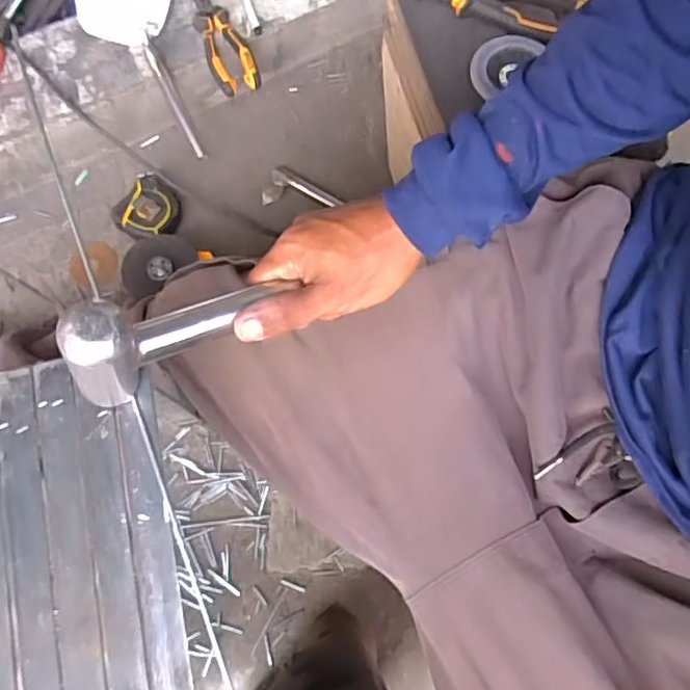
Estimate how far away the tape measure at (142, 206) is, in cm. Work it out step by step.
Endpoints: (111, 211), (181, 211)
Actual size ≈ 9.5 cm
Size in pixels = 181 − 111 = 70 px
Focal length ≈ 620 px
Distance from the camera = focal length × actual size ÷ size in pixels = 620 × 9.5 ÷ 70 = 84.1 cm
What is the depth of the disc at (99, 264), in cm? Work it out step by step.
Endpoints: (68, 265), (119, 265)
Actual size ≈ 6.9 cm
Size in pixels = 119 − 68 = 51 px
Distance from the camera = focal length × actual size ÷ size in pixels = 620 × 6.9 ÷ 51 = 83.9 cm
